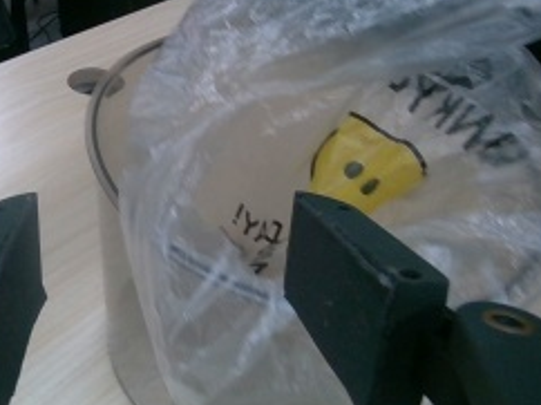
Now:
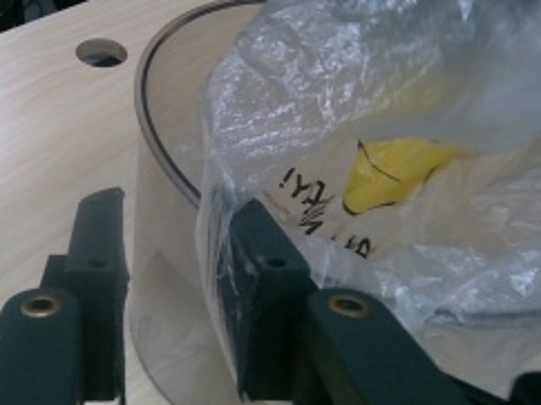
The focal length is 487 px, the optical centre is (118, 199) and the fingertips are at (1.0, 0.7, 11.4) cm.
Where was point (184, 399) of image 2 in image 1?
out of view
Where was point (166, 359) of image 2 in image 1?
[141, 374]
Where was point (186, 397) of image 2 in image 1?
out of view
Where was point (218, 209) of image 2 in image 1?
[143, 227]
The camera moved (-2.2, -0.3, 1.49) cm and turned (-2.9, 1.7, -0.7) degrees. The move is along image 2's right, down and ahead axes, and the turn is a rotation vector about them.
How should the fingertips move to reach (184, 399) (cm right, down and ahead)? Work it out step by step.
Match in image 1: out of view, so can't triangulate
Depth by eye ≈ 23.9 cm
Right of the camera = (x - centre x) × depth / focal length = (184 - 118) × 23.9 / 487 = 3.2 cm
Down from the camera = (y - centre y) × depth / focal length = (399 - 199) × 23.9 / 487 = 9.8 cm
Offset = (right, down, depth) - fingertips = (3.2, 9.8, 23.9) - (1.0, 0.7, 11.4) = (2.2, 9.1, 12.5) cm
Between the fingers? no
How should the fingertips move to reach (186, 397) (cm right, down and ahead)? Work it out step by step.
Match in image 1: out of view, so can't triangulate
Depth by eye ≈ 23.7 cm
Right of the camera = (x - centre x) × depth / focal length = (186 - 118) × 23.7 / 487 = 3.3 cm
Down from the camera = (y - centre y) × depth / focal length = (397 - 199) × 23.7 / 487 = 9.6 cm
Offset = (right, down, depth) - fingertips = (3.3, 9.6, 23.7) - (1.0, 0.7, 11.4) = (2.3, 8.9, 12.3) cm
Between the fingers? no
